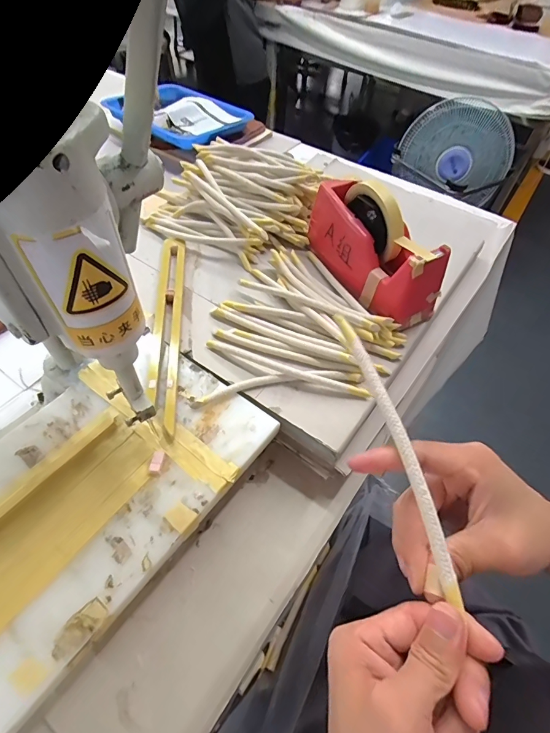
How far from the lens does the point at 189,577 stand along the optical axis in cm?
36.5

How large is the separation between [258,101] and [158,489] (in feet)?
6.00

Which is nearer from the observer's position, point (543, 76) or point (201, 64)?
point (543, 76)

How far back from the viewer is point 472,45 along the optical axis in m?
1.40

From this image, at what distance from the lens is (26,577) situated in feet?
1.01

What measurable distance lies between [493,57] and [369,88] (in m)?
1.22

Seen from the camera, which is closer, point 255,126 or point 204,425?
point 204,425

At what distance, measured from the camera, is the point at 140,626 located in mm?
342

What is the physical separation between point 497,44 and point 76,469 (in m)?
1.94

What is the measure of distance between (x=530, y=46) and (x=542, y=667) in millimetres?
1972

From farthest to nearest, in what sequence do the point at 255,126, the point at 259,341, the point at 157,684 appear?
1. the point at 255,126
2. the point at 259,341
3. the point at 157,684

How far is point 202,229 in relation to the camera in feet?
1.85

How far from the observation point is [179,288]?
0.50 m

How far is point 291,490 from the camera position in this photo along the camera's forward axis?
422 millimetres

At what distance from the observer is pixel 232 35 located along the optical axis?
1.49 meters

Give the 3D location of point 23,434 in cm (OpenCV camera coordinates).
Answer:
(-24.2, 6.5, 37.7)

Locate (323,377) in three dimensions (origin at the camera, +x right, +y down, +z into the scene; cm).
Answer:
(5.1, 1.2, 41.5)

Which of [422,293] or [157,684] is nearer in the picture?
[157,684]

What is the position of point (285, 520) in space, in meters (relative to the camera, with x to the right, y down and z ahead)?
(0.010, 0.158, 0.402)

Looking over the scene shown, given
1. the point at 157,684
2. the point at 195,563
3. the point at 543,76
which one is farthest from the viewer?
the point at 543,76

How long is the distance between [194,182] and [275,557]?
0.51 m

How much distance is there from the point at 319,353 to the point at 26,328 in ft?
0.94

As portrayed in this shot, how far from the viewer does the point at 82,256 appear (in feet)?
0.69
